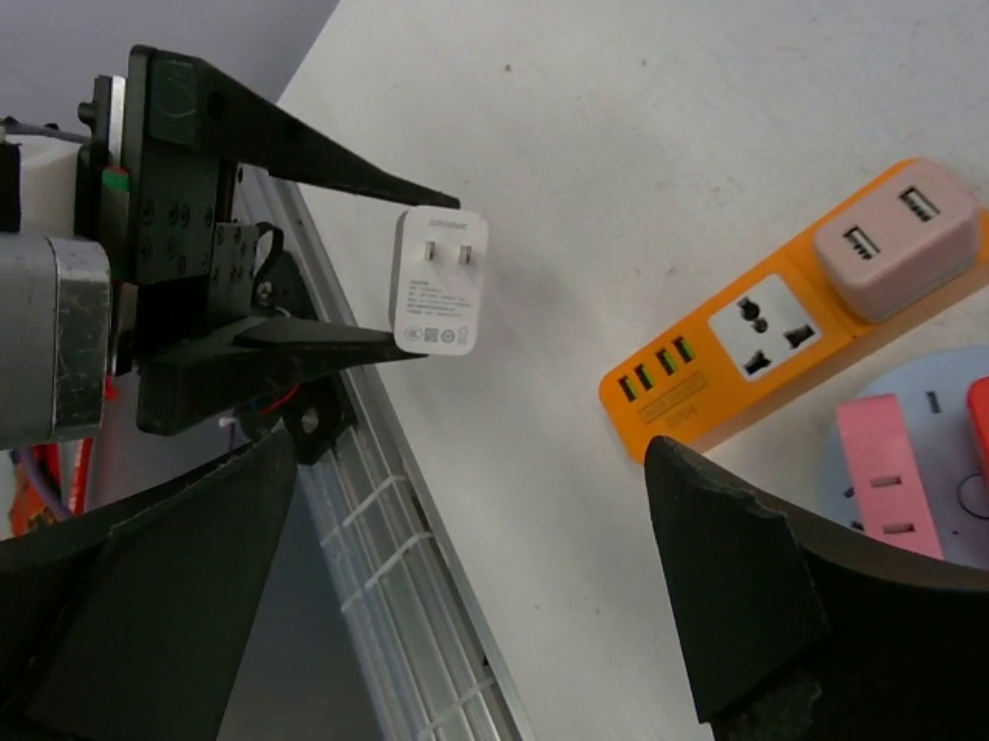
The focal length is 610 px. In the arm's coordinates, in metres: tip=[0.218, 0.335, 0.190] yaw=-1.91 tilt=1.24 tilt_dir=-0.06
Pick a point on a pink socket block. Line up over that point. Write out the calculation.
Pink socket block: pixel (873, 431)
Going straight down, the gripper lands at: (715, 489)
Gap right in the image ≈ 0.076 m
Gap up in the image ≈ 0.008 m
Image right, in the arm's axes = (cos(yaw), sin(yaw)) = (cos(-1.91), sin(-1.91)) = (-0.333, -0.943)
Image up, in the arm's axes = (-sin(yaw), cos(yaw)) = (0.943, -0.333)
Move = gap right · image right + gap up · image up = 0.076 · (-0.333, -0.943) + 0.008 · (0.943, -0.333) = (-0.018, -0.074) m
Target = tip + move = (0.218, 0.335) + (-0.018, -0.074) = (0.200, 0.261) m
Distance to move = √((-0.018)² + (-0.074)²) = 0.076 m
Already lined up (within 0.02 m)? 0.076 ≥ 0.02, so no
